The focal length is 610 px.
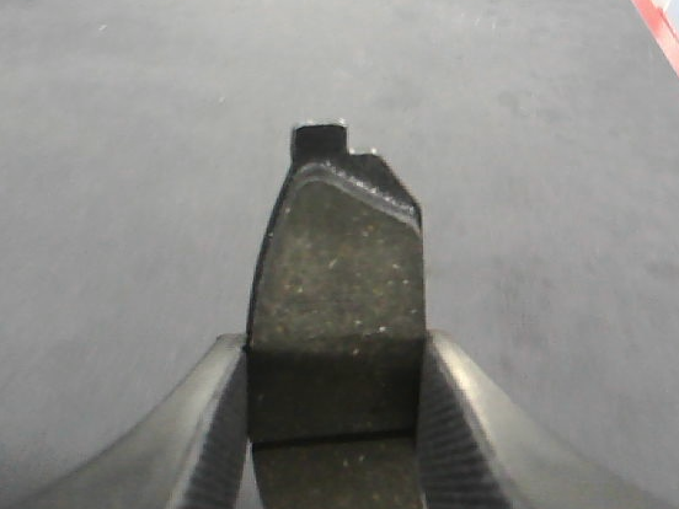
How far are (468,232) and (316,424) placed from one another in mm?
349

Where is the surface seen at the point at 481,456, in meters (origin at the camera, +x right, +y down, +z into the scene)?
(0.019, 0.027, 0.082)

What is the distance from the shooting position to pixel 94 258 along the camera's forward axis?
415mm

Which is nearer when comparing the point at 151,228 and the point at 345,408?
the point at 345,408

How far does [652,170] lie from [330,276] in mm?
490

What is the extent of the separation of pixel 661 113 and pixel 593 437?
369mm

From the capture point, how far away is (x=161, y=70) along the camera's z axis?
1.890ft

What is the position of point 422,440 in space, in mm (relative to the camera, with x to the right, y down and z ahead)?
(16, 36, 120)

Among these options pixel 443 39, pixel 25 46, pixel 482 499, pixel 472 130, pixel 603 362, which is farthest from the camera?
pixel 443 39

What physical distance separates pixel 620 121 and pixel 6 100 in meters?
0.554

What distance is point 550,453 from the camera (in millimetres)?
83

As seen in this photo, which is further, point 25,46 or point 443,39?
point 443,39

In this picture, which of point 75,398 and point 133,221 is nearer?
point 75,398

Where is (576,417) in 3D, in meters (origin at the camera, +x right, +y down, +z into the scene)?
(0.136, 0.094, 0.360)

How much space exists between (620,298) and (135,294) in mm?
324

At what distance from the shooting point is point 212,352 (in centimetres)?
11.5

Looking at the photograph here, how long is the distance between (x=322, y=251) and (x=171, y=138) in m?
0.425

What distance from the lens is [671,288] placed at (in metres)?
0.431

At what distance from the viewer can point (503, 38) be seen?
66.5 cm

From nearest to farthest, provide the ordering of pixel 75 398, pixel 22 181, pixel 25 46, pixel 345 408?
pixel 345 408 → pixel 75 398 → pixel 22 181 → pixel 25 46

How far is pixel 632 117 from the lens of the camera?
1.884 ft

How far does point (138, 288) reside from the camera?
0.400 meters

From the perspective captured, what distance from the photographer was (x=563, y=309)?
16.22 inches
